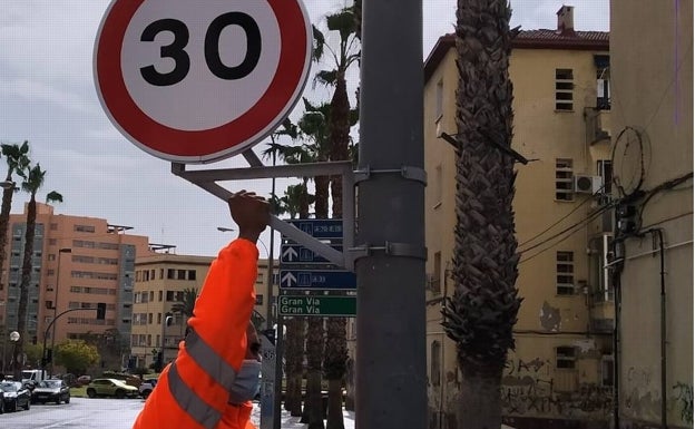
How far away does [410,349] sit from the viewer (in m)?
2.35

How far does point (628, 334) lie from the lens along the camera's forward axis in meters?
17.2

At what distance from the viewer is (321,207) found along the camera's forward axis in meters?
30.3

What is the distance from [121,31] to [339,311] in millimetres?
11489

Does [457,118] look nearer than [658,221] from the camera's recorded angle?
Yes

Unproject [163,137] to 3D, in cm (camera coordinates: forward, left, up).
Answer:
(259, 53, 22)

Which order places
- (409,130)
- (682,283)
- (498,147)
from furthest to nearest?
1. (682,283)
2. (498,147)
3. (409,130)

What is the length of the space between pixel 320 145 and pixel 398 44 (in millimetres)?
31220

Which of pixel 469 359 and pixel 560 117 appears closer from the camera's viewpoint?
pixel 469 359

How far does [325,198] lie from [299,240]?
1100 inches

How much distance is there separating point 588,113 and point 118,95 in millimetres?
27222

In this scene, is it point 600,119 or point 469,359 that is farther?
point 600,119

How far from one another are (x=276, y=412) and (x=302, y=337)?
18449 millimetres

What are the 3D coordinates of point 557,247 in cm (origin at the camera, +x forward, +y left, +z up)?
(2873, -663, -106)

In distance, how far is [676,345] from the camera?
14898 millimetres

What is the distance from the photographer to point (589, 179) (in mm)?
27656

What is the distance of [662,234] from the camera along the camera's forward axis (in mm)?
15500

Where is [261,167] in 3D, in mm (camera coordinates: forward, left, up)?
(2535, 241, 130)

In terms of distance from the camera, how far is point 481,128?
9891 mm

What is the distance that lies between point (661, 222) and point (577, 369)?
1313cm

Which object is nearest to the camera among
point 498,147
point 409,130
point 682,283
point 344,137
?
point 409,130

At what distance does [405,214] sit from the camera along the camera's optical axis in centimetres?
241

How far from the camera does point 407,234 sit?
7.89 feet
